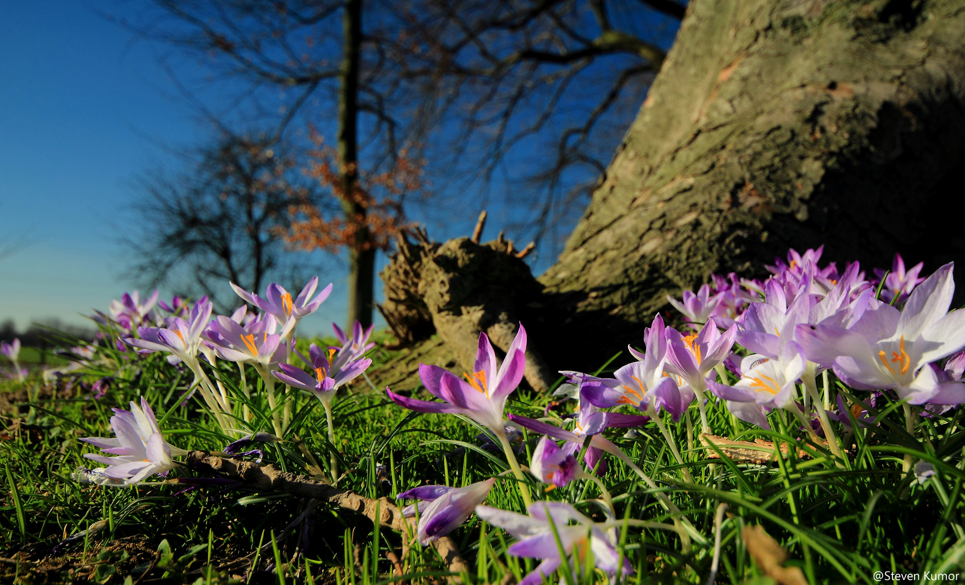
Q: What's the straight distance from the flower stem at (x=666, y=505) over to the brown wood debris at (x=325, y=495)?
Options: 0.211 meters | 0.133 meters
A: 0.211 meters
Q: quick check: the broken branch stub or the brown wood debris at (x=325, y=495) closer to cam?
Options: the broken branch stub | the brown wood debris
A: the brown wood debris
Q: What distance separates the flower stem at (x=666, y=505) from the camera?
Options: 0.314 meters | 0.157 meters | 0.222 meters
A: 0.314 meters
